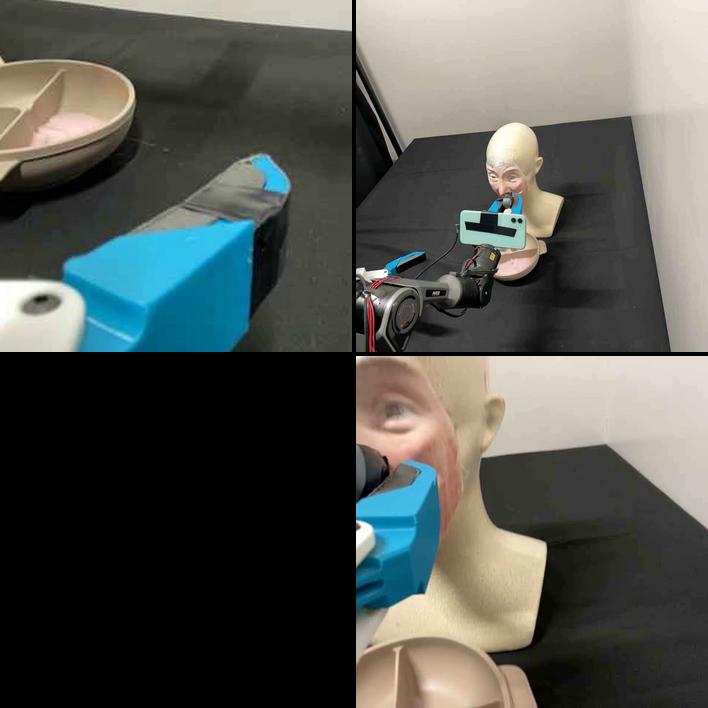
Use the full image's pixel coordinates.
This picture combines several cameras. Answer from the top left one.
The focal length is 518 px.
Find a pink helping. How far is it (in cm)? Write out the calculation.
Pixel: (67, 127)
Edges: (33, 135), (95, 117)
Apparent span = sqrt((95 - 33)**2 + (135 - 117)**2) = 65 px
Physical span ~ 5.2 cm
Distance = focal length * physical span / apparent span = 518 * 5.2 / 65 = 41.4 cm
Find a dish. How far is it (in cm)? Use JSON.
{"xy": [24, 115], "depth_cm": 36.9}
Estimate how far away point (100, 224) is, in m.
0.338
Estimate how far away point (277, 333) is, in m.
0.268
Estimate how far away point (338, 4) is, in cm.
66.7
